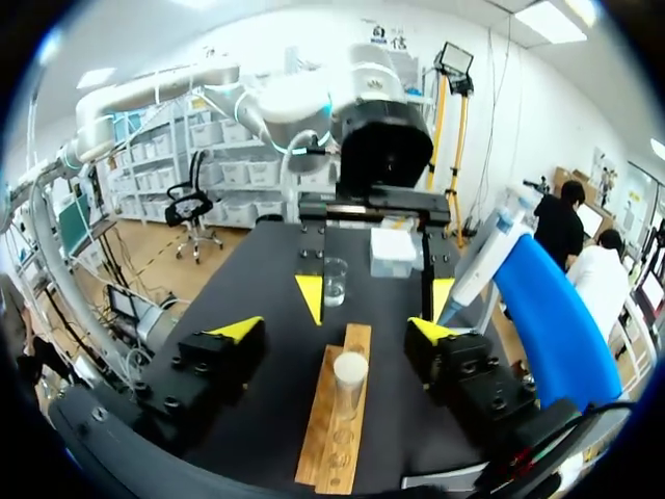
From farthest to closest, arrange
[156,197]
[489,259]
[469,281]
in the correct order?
[156,197], [469,281], [489,259]

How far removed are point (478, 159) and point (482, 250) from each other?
94.07 inches

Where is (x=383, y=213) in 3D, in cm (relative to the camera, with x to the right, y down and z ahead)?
(4.1, -2.5, 18.8)

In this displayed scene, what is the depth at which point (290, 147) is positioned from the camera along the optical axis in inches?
10.76

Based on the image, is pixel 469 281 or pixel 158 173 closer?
pixel 469 281

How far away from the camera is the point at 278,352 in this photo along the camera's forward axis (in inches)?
13.41

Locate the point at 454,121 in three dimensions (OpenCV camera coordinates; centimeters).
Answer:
(120.1, -123.8, 174.8)

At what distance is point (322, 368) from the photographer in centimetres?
30.5

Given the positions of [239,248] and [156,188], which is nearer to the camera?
[239,248]

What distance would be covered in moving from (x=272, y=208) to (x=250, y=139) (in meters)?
0.69

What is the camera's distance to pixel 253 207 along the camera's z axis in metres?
2.04

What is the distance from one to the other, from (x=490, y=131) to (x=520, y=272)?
2486 millimetres

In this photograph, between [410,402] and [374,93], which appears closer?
[374,93]

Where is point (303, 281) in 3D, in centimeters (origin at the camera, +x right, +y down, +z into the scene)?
(-2.4, 2.8, 15.7)

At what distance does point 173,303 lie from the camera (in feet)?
4.23

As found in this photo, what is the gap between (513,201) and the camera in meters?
1.79

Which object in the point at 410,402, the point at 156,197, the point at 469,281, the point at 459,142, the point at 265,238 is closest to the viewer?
the point at 469,281

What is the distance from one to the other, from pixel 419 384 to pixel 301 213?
0.32 m

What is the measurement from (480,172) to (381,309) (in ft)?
7.71

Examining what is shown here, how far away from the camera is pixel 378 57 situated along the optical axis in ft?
0.68

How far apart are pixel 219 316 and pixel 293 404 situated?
0.24 meters

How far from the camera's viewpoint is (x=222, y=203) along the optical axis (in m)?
2.05

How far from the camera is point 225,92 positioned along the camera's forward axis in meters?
0.41
